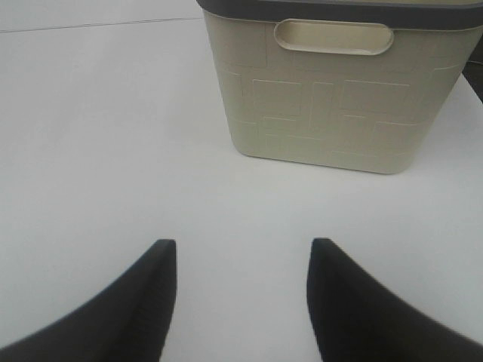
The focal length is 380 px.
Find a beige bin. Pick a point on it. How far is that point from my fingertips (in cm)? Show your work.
Where the fingertips would meet: at (242, 266), depth ≈ 12.0 cm
Beige bin: at (336, 90), depth ≈ 35.2 cm
Forward = object depth - fingertip depth = 35.2 - 12.0 = 23.2 cm
Right of the fingertips ≈ 8.8 cm
Down from the fingertips ≈ -10.3 cm
Total distance = √(forward² + right² + down²) = √(23.2² + 8.8² + (-10.3)²) = 26.9 cm
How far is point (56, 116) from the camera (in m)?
0.556
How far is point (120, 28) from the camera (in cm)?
71.9
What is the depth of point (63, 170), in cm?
48.3
